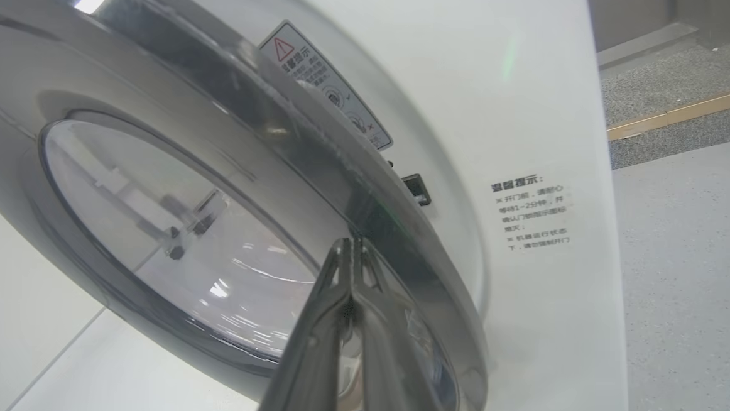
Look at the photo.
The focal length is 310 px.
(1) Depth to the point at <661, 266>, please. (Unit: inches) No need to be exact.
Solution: Looks like 22 inches.
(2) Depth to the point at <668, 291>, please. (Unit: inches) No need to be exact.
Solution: Looks like 20 inches.
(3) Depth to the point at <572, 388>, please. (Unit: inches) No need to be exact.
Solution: Looks like 9 inches.
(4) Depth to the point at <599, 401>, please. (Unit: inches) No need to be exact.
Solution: Looks like 9 inches.
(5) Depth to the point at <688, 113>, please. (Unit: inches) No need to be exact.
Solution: Looks like 26 inches.
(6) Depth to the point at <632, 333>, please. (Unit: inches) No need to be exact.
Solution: Looks like 20 inches.
